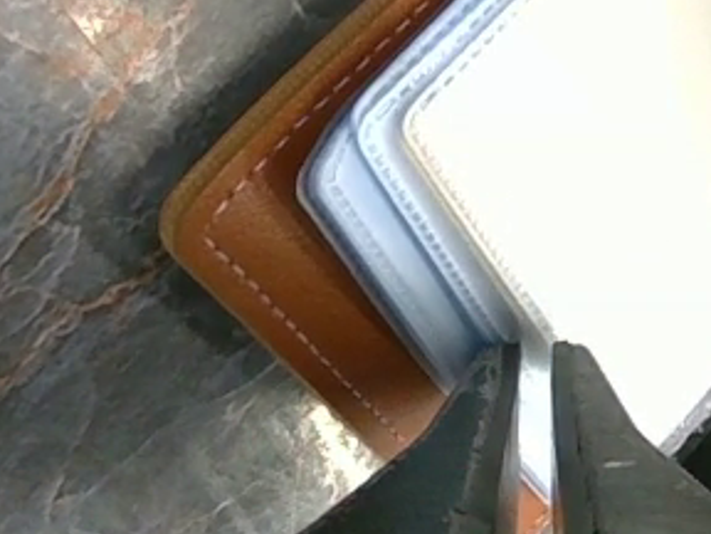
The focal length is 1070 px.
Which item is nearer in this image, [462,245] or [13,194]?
[13,194]

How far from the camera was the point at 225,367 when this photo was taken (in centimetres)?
12.9

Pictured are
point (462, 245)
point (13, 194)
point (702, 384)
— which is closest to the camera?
point (13, 194)

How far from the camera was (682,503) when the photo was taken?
8.7 cm

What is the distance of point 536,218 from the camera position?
5.16 inches

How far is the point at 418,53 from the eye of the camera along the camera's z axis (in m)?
0.112

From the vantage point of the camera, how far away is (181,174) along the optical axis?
11.4cm

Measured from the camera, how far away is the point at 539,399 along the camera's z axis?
144 mm

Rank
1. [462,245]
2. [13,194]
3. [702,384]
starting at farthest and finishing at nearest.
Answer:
[702,384]
[462,245]
[13,194]

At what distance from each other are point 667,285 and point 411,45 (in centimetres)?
6.4

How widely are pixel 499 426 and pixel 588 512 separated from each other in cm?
2.5

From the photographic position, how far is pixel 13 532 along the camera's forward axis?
12.1 centimetres

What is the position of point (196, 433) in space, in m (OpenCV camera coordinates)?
(-0.018, 0.019, 0.130)

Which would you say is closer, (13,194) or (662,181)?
(13,194)

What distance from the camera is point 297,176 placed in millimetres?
113

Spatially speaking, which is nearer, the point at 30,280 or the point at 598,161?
the point at 30,280

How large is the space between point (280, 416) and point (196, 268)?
0.032m

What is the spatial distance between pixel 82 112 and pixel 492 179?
45 millimetres

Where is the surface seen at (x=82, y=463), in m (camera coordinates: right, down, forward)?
(-0.029, 0.021, 0.122)

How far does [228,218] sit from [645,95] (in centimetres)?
5.7

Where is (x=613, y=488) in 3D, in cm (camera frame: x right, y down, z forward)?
(2.2, 1.9, 9.1)

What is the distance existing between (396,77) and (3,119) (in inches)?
1.45

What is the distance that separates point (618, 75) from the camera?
12.8cm
